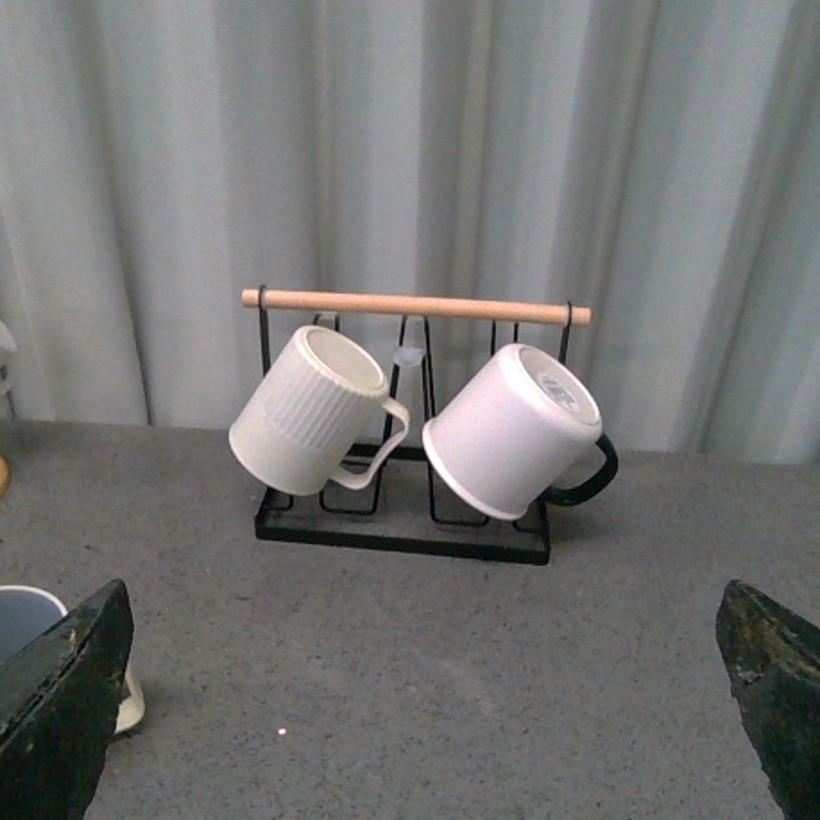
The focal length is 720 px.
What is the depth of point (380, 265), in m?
0.618
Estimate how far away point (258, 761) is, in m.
0.391
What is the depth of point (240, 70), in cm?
53.2
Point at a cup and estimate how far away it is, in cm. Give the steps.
Position in the image: (321, 392)
Edges: (277, 488), (370, 356)
Span in pixels = sqrt((370 - 277)^2 + (488 - 356)^2) = 161 px
Actual span ≈ 11.5 cm
Distance = focal length * actual span / span in pixels = 720 * 11.5 / 161 = 51.4 cm
